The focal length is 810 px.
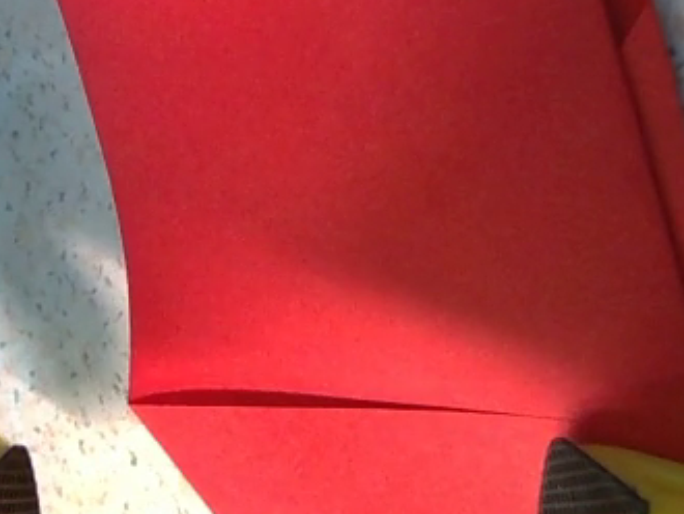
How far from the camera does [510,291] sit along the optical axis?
98mm

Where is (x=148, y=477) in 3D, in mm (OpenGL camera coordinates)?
(-42, -47, -176)

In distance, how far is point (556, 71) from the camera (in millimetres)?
88

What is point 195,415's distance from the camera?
5.84 inches

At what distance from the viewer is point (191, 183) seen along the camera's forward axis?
138mm

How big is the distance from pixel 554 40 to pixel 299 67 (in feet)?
0.131

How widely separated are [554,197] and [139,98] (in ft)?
0.275

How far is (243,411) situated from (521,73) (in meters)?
0.076

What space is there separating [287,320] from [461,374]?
1.26 inches

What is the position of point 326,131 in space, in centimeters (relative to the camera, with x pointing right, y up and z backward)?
(-0.2, 1.8, -11.3)

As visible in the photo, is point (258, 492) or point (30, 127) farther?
point (30, 127)

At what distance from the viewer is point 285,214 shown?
0.122 m

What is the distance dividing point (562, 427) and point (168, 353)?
0.257 ft

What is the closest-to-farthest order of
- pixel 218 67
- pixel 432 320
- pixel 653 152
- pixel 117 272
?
pixel 653 152
pixel 432 320
pixel 218 67
pixel 117 272

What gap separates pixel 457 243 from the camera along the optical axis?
102 millimetres

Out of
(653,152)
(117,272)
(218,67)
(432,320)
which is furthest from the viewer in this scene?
(117,272)

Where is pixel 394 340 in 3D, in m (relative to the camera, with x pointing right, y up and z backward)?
(0.007, -0.011, -0.112)

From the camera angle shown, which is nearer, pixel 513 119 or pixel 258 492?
pixel 513 119

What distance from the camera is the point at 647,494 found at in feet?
0.259

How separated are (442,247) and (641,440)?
1.22 inches

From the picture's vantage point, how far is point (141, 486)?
0.583 feet

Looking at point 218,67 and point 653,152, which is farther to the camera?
point 218,67

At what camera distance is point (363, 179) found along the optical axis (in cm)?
11.0
